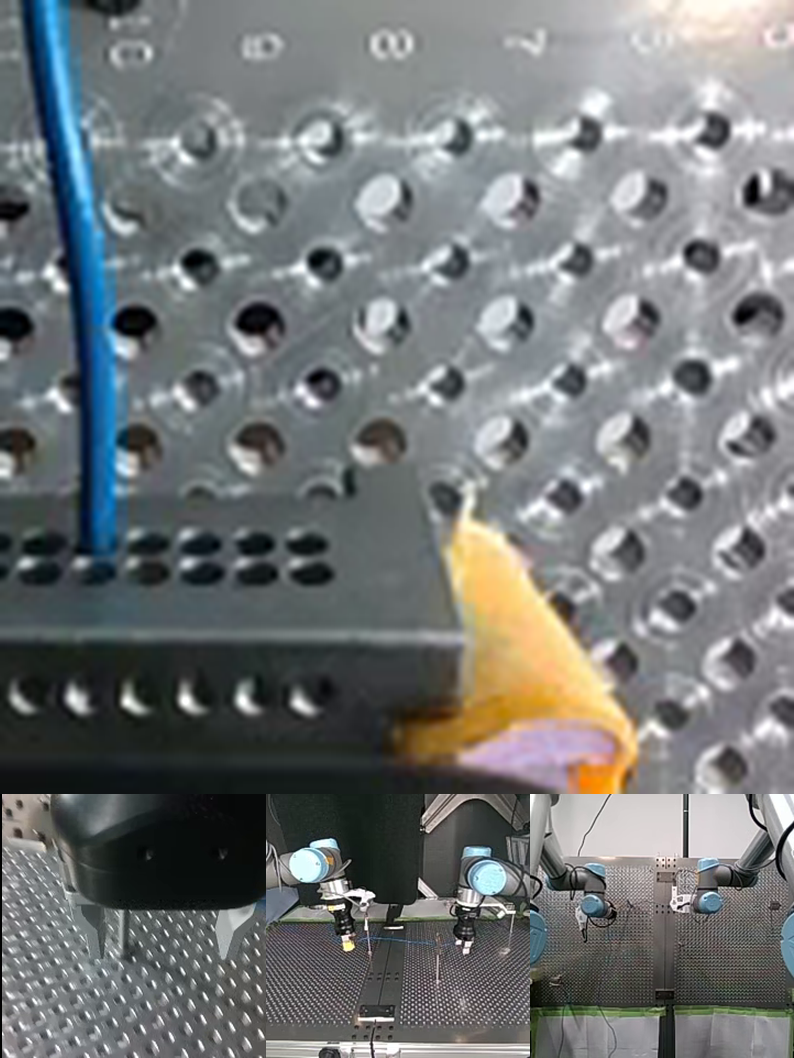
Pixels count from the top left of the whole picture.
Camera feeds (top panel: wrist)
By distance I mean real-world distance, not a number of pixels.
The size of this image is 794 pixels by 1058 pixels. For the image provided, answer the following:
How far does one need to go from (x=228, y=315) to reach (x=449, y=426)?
4.1 centimetres

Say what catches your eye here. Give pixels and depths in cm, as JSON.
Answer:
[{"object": "connector", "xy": [153, 611], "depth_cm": 11.1}]

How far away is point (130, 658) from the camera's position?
109mm

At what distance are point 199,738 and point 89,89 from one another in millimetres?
169

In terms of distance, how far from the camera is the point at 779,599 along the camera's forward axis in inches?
12.20

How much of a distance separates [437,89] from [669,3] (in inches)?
1.47

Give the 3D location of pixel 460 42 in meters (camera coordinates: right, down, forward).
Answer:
(0.010, -0.054, 0.271)

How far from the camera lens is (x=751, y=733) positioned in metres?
0.316

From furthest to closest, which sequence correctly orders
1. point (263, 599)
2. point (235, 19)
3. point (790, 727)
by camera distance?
point (790, 727)
point (235, 19)
point (263, 599)

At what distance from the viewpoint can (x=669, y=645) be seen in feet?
1.012

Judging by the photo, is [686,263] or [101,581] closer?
[101,581]

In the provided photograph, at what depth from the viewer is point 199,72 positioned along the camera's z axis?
0.868 feet

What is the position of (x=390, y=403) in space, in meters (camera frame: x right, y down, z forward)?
(-0.001, 0.001, 0.287)

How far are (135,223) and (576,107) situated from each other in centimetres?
7.1

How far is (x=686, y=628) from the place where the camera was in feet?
1.010

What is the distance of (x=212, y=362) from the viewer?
0.279 metres

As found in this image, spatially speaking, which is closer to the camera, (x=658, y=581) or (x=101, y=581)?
(x=101, y=581)

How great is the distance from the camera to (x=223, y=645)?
10.9 cm
